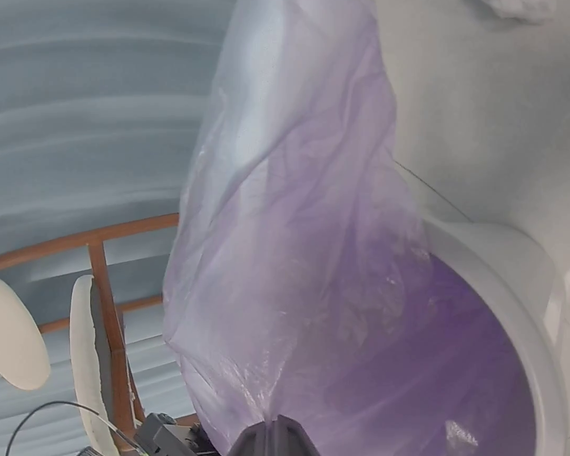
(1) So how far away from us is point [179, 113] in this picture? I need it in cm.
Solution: Its depth is about 51.6 cm.
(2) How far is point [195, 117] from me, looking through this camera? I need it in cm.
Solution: 55.3 cm or so.
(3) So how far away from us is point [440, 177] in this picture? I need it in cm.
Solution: 31.2 cm from the camera.
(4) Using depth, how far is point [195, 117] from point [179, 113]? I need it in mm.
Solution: I get 43 mm.
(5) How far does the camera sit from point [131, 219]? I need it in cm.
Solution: Somewhere near 63.7 cm.
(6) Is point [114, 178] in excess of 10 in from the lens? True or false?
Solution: true
